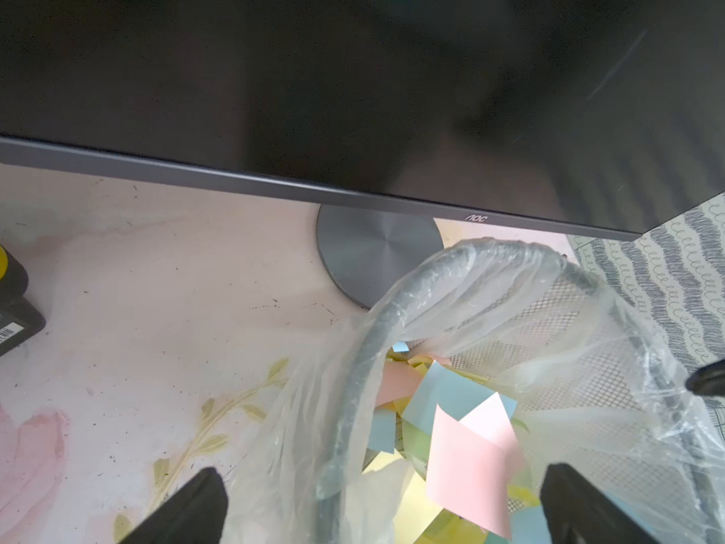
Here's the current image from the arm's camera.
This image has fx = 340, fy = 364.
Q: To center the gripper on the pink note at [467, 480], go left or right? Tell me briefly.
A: Looks like right.
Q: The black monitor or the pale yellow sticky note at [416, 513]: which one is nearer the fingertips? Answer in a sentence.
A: My pick is the pale yellow sticky note.
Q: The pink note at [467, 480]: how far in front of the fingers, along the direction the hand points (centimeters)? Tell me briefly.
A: 7.6 cm in the pointing direction.
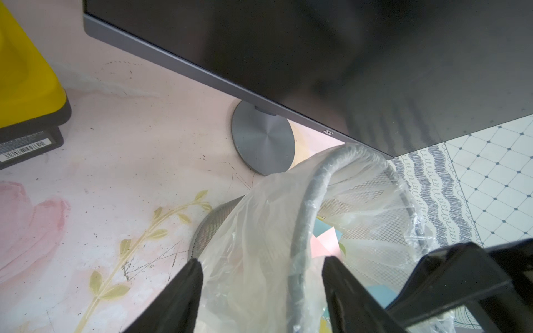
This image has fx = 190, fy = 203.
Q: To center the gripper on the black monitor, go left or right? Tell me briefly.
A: Looks like right.
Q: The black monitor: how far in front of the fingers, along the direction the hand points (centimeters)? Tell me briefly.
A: 16.8 cm in the pointing direction.
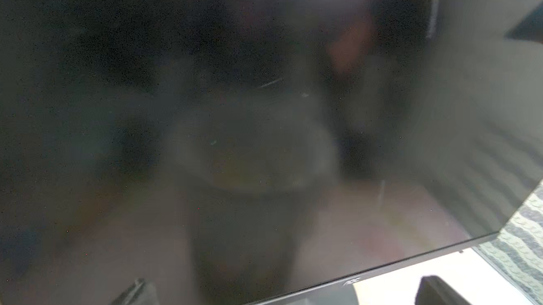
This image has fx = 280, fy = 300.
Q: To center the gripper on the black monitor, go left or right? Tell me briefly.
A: Looks like left.
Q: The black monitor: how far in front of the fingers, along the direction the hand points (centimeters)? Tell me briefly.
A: 9.0 cm in the pointing direction.
